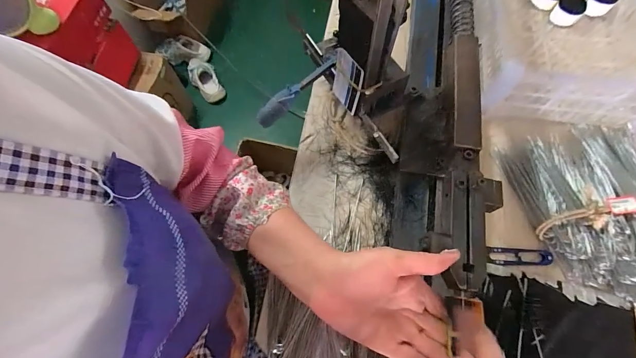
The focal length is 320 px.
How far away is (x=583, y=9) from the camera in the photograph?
0.569 metres

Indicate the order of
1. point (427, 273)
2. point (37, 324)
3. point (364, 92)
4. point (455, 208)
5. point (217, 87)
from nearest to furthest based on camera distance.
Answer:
point (37, 324)
point (427, 273)
point (455, 208)
point (364, 92)
point (217, 87)

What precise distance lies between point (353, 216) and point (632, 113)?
447 mm

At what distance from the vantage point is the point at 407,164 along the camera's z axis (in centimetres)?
44.0

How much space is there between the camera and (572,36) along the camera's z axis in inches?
22.92

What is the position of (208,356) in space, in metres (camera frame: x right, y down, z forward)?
(-0.094, 0.152, 0.271)

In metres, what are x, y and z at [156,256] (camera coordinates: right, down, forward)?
(-0.110, 0.053, 0.216)

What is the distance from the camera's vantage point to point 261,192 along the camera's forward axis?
34.2cm

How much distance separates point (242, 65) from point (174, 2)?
0.411 meters

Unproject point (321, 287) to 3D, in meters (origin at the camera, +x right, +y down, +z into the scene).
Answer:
(0.003, 0.097, 0.282)

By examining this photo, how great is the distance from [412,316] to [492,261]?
8.83 inches

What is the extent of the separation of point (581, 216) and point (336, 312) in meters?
0.375

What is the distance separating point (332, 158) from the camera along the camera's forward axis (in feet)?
1.689

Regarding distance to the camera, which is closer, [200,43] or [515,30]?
[515,30]

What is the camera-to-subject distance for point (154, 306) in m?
0.202

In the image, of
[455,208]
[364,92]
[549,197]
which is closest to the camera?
[455,208]

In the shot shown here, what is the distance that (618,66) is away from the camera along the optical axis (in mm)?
552

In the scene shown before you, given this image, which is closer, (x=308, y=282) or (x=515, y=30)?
(x=308, y=282)

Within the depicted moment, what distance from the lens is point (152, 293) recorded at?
0.669 feet

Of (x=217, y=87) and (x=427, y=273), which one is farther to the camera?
(x=217, y=87)

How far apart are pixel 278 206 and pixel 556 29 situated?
62.9 cm

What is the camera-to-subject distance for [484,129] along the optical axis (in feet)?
1.691

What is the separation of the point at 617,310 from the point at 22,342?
0.598m
